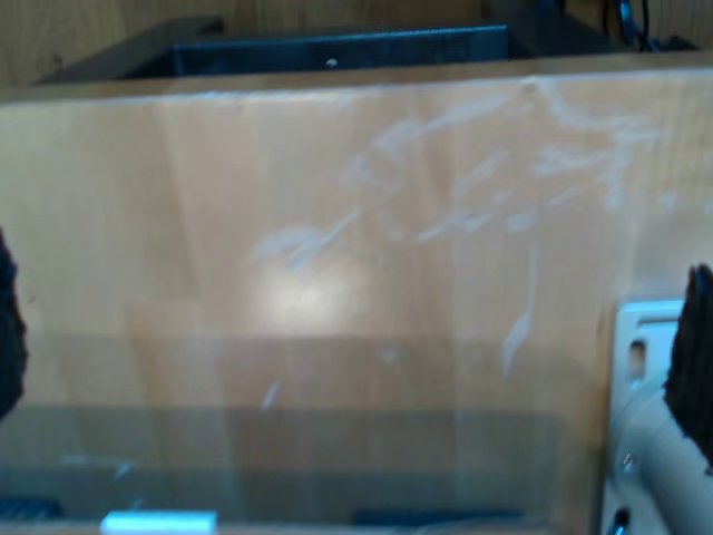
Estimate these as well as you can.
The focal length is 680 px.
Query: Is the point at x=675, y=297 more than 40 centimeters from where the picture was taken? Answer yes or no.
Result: no
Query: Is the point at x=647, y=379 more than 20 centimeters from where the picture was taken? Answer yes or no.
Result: yes
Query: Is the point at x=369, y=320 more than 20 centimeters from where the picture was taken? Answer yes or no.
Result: yes
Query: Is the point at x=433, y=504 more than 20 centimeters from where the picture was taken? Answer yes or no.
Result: yes
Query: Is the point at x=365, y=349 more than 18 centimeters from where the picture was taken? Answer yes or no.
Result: yes
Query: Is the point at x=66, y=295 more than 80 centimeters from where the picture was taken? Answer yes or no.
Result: no
